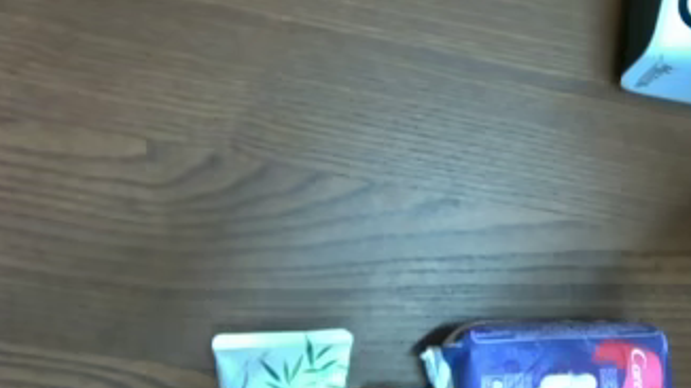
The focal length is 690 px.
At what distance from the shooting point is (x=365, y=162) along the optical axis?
0.42 m

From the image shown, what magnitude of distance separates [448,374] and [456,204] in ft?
0.35

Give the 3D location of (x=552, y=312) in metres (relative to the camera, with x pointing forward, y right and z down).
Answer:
(0.418, 0.129, 0.074)

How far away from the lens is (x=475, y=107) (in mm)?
433

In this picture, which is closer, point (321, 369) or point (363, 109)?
point (321, 369)

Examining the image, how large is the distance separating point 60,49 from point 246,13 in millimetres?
109

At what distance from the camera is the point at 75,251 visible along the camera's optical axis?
402mm

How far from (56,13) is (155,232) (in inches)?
5.56

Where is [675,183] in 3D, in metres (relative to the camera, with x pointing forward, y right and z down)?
(0.437, 0.220, -0.007)

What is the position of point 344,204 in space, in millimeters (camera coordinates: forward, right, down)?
(418, 1, 6)

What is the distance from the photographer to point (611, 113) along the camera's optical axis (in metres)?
0.44

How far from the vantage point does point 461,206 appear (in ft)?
1.39

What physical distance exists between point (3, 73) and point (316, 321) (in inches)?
8.97

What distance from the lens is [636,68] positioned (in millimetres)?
416

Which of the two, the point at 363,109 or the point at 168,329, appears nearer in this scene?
the point at 168,329

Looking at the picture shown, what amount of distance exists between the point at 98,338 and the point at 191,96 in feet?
0.48

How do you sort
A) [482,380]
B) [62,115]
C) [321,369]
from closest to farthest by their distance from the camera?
[482,380], [321,369], [62,115]

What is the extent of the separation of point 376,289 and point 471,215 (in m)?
0.07

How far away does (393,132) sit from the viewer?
0.43m

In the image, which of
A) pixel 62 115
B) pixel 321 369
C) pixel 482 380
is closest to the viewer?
pixel 482 380

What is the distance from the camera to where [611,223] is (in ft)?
1.41

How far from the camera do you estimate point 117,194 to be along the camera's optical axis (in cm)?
40.8
